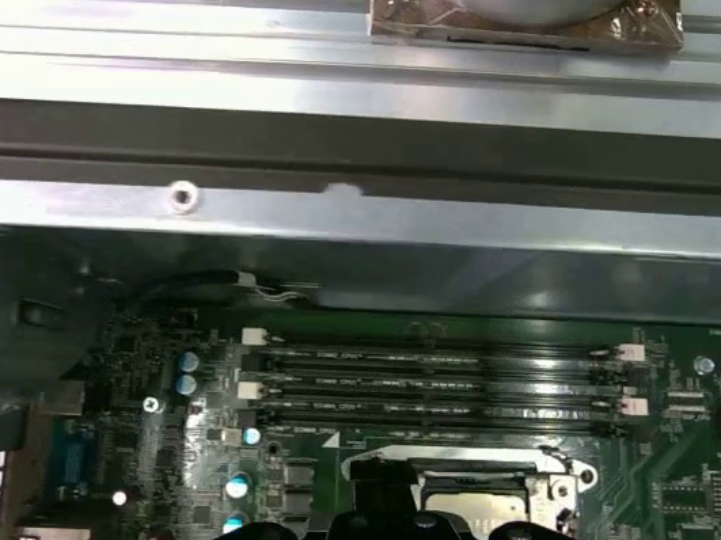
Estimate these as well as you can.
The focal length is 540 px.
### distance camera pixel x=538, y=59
Roughly 28.0 centimeters

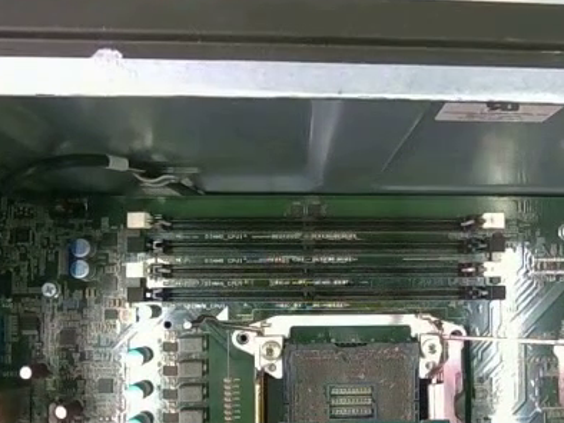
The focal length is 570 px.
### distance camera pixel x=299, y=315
Roughly 24.7 centimeters

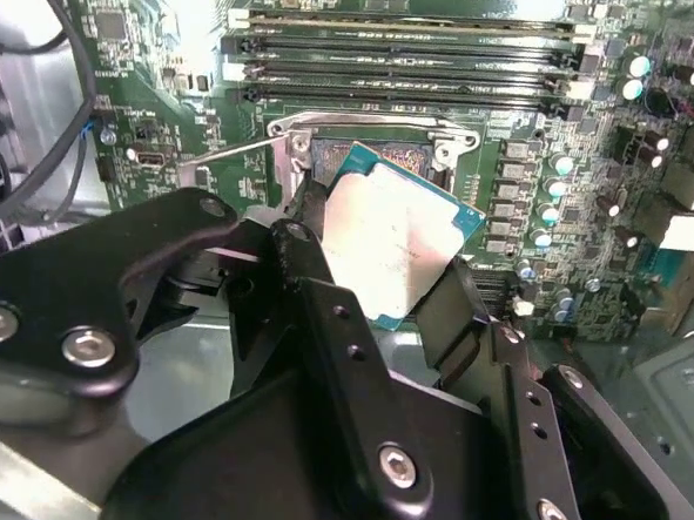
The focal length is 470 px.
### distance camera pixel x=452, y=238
Roughly 14.3 centimeters

